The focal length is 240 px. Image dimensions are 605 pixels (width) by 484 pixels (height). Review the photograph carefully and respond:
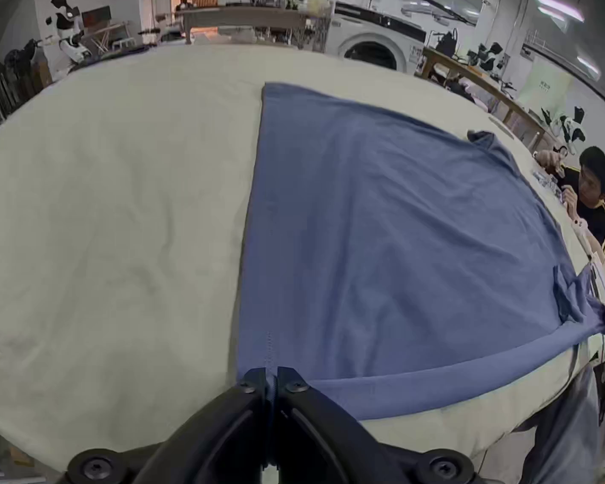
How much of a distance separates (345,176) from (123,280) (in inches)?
8.84

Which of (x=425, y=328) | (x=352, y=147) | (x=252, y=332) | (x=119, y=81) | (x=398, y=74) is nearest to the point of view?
(x=252, y=332)

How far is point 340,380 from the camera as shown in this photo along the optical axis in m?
0.14

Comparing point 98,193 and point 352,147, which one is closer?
point 98,193

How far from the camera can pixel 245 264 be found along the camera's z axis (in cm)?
16.9

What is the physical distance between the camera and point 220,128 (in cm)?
26.5

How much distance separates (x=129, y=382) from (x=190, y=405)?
4.1cm

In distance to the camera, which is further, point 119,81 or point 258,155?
point 119,81

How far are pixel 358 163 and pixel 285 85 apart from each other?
0.759ft

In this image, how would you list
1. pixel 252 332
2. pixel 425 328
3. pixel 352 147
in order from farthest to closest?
1. pixel 352 147
2. pixel 425 328
3. pixel 252 332

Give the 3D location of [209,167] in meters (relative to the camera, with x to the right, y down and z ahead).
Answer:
(-0.088, -0.074, 0.218)

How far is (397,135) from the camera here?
0.35 m

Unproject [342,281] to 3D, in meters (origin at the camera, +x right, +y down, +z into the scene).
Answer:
(0.030, 0.029, 0.181)

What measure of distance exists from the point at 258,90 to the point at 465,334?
44.5 centimetres

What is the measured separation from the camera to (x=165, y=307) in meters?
0.14

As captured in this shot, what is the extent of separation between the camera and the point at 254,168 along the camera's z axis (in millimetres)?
230

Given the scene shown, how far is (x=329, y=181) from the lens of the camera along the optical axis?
0.24 meters

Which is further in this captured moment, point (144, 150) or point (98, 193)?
point (144, 150)

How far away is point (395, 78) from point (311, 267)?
2.829ft

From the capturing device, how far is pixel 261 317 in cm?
15.1

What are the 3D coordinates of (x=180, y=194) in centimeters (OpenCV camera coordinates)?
(-10.4, -4.3, 19.0)

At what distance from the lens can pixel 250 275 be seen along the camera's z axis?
0.17 metres

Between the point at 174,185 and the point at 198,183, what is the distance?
2.2 cm
